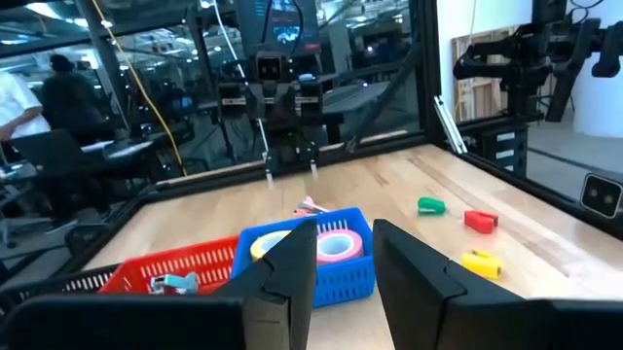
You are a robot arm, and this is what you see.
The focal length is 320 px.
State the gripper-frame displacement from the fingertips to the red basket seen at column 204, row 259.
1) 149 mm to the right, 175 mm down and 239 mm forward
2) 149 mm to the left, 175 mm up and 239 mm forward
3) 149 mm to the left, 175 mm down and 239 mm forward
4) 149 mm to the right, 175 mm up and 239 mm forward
3
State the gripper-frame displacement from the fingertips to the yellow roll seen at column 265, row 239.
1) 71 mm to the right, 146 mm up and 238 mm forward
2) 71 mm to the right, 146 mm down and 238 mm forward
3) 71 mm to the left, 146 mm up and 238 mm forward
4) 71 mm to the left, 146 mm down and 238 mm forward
4
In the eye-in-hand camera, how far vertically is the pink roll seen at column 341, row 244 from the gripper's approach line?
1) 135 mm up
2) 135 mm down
2
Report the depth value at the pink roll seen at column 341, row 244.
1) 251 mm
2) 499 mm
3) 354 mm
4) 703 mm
3
